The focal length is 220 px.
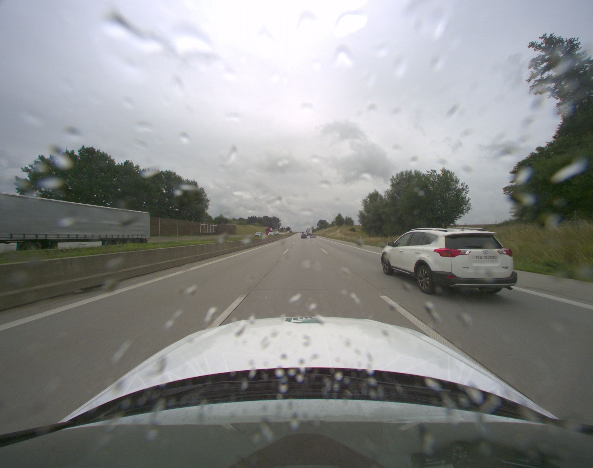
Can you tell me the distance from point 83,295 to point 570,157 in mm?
39627

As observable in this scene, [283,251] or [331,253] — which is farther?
[283,251]

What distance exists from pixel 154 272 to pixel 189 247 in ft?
11.7

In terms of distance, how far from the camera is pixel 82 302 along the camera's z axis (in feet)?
16.9

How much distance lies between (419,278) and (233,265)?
8388 millimetres

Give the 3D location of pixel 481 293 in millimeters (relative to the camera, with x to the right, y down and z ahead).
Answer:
(3113, 1038, 3823)

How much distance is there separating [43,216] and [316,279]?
20.4 meters

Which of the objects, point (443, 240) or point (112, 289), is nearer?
point (443, 240)

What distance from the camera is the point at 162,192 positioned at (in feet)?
177

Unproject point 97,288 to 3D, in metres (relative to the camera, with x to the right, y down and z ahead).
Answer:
(-6.06, 1.63, 6.62)

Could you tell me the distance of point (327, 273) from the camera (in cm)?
869

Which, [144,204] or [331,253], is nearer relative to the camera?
[331,253]

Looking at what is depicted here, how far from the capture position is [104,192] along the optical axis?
34687 mm

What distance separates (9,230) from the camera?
1376 centimetres

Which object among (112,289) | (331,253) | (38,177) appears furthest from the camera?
(38,177)

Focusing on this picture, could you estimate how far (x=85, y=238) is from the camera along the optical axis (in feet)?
60.8

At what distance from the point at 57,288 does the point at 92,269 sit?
1140mm

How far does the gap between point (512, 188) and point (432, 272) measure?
127ft

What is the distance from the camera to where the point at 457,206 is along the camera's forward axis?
31.7 metres

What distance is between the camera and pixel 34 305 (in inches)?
196

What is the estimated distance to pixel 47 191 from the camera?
3174 cm

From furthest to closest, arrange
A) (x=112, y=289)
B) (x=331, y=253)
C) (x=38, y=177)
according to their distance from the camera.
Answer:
1. (x=38, y=177)
2. (x=331, y=253)
3. (x=112, y=289)

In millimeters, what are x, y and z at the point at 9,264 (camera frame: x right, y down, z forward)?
(-6485, 705, 4936)
